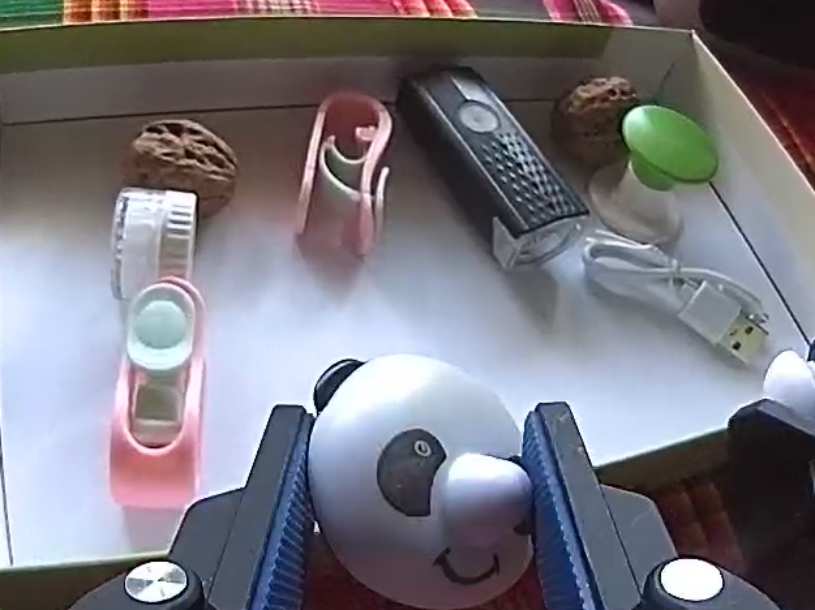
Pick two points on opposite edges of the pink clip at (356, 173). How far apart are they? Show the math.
Actual size ≈ 2.3 cm
Endpoints: (304, 167), (388, 178)
Size in the image = √((388 − 304)² + (178 − 167)²) = 85 px
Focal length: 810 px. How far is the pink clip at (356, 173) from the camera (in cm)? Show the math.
Depth = focal length × actual size / size in the image = 810 × 2.3 / 85 = 21.9 cm
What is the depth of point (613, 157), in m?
0.259
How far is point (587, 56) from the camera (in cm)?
27.2
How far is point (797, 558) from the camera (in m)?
0.188
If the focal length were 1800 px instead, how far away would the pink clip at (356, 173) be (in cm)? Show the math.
Depth = focal length × actual size / size in the image = 1800 × 2.3 / 85 = 48.7 cm
